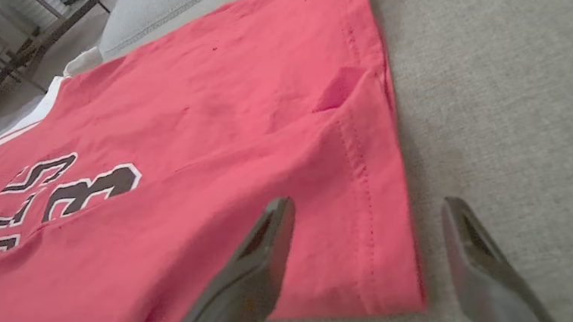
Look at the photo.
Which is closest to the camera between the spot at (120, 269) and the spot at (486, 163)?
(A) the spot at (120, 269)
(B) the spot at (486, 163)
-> B
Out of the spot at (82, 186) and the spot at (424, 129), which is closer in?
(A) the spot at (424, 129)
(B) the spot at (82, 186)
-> A
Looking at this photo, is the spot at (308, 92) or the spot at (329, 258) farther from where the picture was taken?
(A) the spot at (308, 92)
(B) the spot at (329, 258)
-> A
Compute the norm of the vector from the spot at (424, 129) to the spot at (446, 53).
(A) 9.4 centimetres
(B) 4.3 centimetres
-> B
